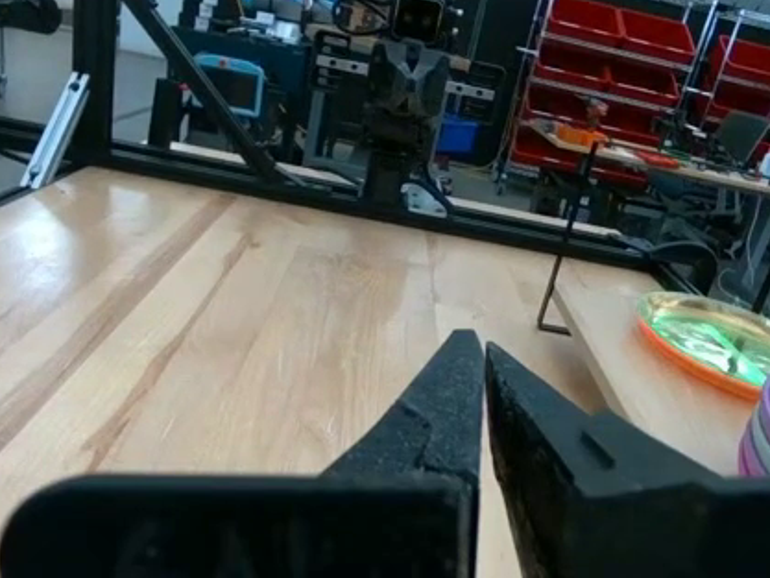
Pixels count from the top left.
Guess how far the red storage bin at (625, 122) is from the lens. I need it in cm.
381.5 centimeters

